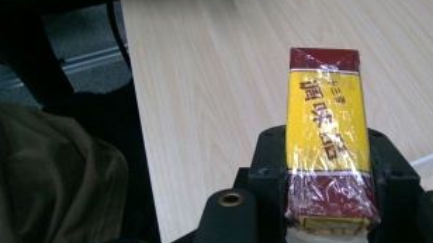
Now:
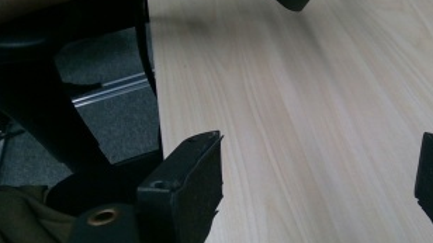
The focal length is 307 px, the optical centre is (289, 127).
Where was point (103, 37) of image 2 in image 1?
[63, 16]
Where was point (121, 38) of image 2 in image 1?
[83, 18]
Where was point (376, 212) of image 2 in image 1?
[258, 90]
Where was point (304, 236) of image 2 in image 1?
[217, 103]
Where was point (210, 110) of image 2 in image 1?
[162, 42]
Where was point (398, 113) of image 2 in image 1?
[279, 41]
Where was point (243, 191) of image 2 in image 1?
[183, 84]
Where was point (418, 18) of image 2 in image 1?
out of view
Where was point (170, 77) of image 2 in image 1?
[135, 23]
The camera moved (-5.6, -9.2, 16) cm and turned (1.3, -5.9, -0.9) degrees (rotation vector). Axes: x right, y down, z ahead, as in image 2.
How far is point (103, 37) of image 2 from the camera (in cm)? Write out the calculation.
In image 1: (63, 16)
Lens distortion: small
With the camera's turn undone = (63, 16) rotated by (-1.3, 5.9, 0.9) degrees = (111, 28)
Parallax in y = 28 − 37 = -9 px, too small to triangulate
Estimated depth ≈ 134.9 cm
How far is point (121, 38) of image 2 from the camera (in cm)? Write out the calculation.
In image 1: (83, 18)
Lens distortion: small
With the camera's turn undone = (83, 18) rotated by (-1.3, 5.9, 0.9) degrees = (129, 29)
Parallax in y = 29 − 38 = -9 px, too small to triangulate
Estimated depth ≈ 132.7 cm
